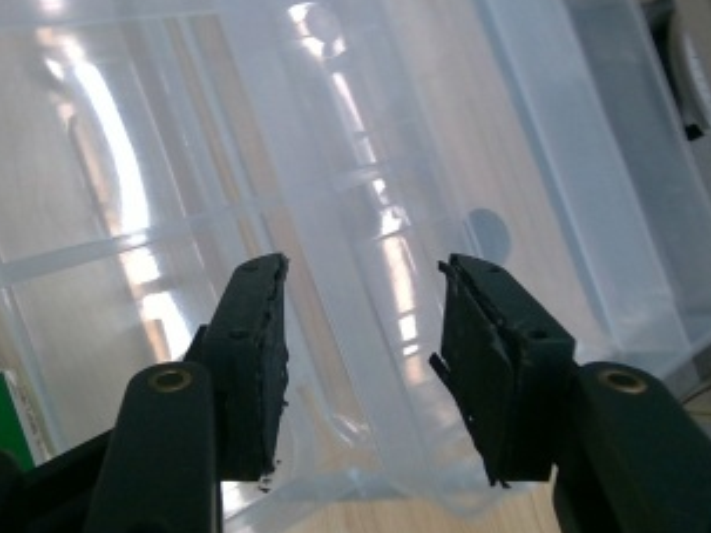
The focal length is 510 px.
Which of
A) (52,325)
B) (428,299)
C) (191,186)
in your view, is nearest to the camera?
(52,325)

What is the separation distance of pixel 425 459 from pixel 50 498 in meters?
0.31

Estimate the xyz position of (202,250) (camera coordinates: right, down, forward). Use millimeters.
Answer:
(-92, -10, 300)

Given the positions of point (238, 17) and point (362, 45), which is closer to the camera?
point (238, 17)

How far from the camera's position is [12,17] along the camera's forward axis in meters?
0.27

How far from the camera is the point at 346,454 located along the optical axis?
320 mm

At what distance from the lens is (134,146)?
0.958 ft

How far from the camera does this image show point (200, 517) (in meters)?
0.05

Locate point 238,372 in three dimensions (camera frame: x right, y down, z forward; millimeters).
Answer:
(-17, 15, 74)

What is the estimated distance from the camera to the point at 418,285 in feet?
1.22

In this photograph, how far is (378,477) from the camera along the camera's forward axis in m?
0.33

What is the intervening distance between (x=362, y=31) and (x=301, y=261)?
0.19 m

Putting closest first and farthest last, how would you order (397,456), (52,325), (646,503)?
(646,503)
(52,325)
(397,456)

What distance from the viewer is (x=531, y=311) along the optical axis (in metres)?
0.08

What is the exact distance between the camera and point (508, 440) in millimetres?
76

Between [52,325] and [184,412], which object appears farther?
[52,325]

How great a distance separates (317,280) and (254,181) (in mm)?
76

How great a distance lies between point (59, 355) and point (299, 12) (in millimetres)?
276

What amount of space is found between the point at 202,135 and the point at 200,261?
81 millimetres

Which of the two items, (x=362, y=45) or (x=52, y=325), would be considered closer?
(x=52, y=325)

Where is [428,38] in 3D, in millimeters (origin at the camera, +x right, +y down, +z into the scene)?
(59, -186, 419)

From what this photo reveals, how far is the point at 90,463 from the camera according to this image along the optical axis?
0.06m

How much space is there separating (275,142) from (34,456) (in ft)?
0.75
